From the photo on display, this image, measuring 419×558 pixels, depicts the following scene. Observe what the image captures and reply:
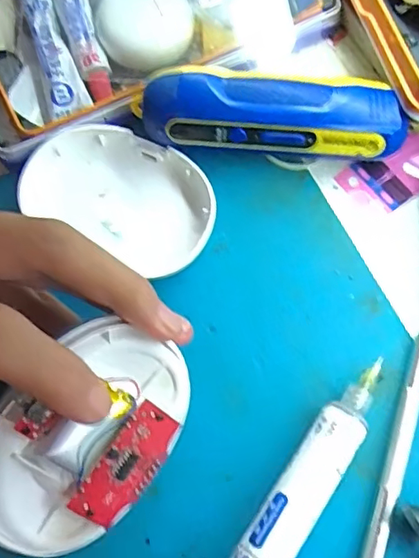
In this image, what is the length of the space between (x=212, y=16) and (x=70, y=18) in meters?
0.070

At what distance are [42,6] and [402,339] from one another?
0.756 feet

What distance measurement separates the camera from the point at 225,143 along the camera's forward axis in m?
0.237

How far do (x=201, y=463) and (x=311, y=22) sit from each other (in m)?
0.218

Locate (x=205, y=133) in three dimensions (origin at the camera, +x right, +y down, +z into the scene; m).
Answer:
(-0.002, -0.064, 0.234)

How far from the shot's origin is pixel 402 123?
0.733 feet

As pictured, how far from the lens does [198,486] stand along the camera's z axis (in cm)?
21.2

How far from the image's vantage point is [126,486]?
18.8 cm

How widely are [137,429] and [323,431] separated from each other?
7.0 cm

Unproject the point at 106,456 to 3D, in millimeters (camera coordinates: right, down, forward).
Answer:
(-35, 60, 182)

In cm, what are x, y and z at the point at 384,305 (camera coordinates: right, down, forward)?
(7.6, 1.2, 23.3)

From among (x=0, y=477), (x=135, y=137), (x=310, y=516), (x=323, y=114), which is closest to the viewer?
(x=0, y=477)

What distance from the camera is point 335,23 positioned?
27.2 centimetres

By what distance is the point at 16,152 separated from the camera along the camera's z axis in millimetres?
244

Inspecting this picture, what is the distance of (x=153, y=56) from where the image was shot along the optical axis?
26.8 cm

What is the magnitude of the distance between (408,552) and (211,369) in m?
0.102

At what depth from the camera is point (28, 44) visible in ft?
0.850

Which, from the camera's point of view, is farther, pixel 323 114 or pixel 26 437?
pixel 323 114

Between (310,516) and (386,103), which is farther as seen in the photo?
(386,103)

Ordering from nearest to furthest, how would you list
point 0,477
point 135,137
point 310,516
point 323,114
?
1. point 0,477
2. point 310,516
3. point 323,114
4. point 135,137

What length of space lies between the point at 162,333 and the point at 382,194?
13.1 cm

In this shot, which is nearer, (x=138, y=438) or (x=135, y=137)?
(x=138, y=438)

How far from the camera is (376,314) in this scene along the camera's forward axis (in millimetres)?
232
